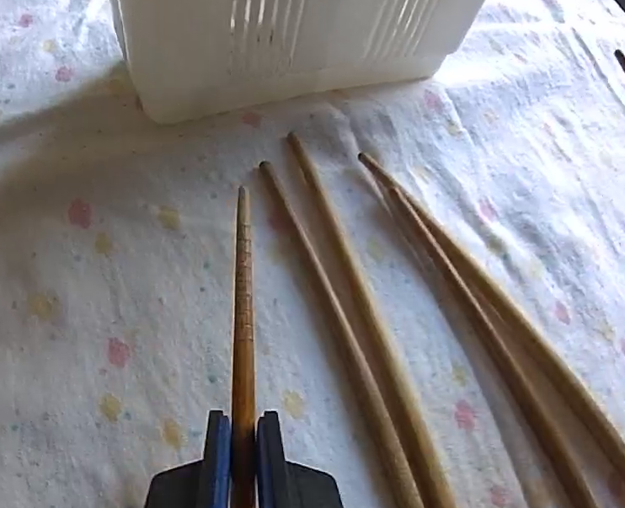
<question>Determine whether the spot at pixel (126, 134) or the spot at pixel (85, 294) is closer to the camera.</question>
<answer>the spot at pixel (85, 294)</answer>
<question>Would you say the spot at pixel (360, 387) sits under 10 cm away from the camera?</question>
<answer>no</answer>
<question>Which one is closer to the lens, the spot at pixel (464, 86) or the spot at pixel (176, 459), in this image?</question>
<answer>the spot at pixel (176, 459)</answer>
<question>Checking: how far is the spot at pixel (126, 134) from the spot at pixel (85, 294)?</question>
<answer>6.2 cm</answer>
<question>Q: distance between the spot at pixel (527, 132) and the spot at pixel (360, 387)?</question>
<answer>14.4 cm</answer>
<question>Distance from camera to the spot at pixel (477, 387): does it exceed 40 cm?</question>
<answer>no</answer>
